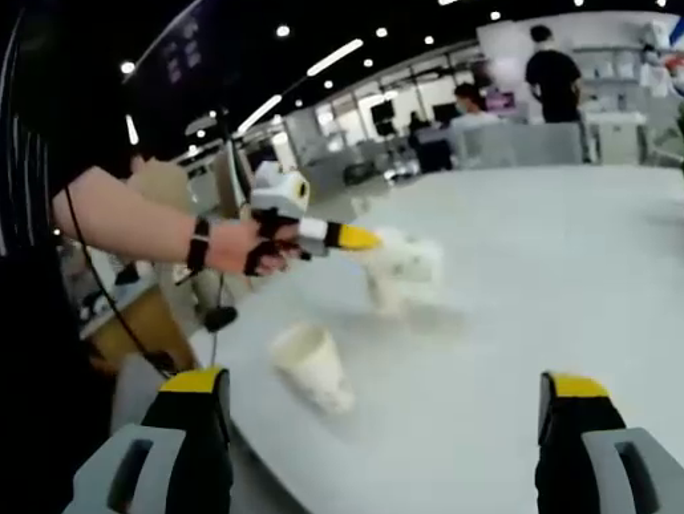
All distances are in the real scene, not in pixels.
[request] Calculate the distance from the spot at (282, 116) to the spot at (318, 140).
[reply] approximately 0.96 m
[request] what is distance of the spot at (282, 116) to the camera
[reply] approximately 5.28 m
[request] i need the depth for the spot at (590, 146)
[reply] approximately 1.66 m
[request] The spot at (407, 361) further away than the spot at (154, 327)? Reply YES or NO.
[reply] NO
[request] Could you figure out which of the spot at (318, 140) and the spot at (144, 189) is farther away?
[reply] the spot at (318, 140)
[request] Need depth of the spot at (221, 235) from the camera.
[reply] approximately 0.34 m
